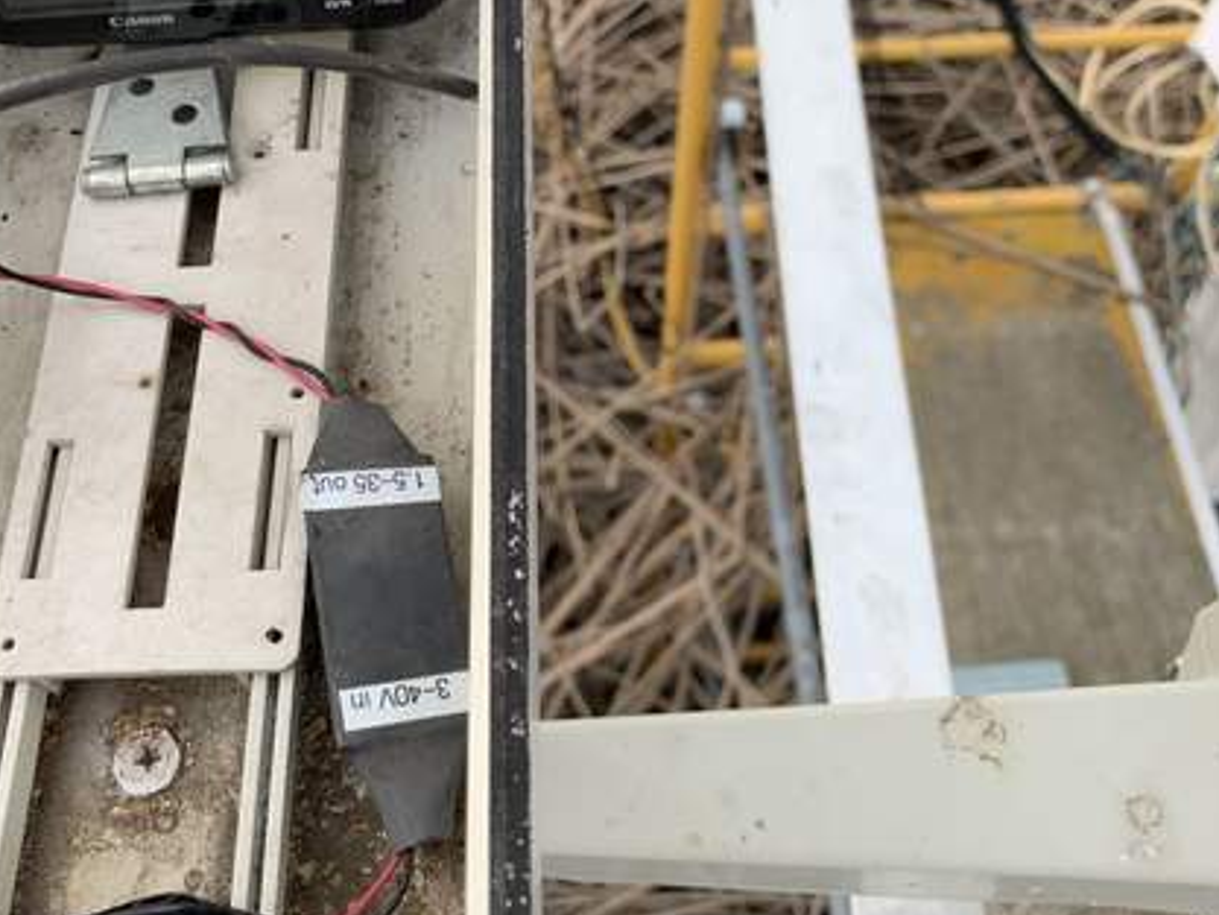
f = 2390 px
Input: How far from the red wire located at (165, 308) is the white plastic mounting plate located at (138, 407)? Measure in centimeters.
Output: 1.9 centimeters.
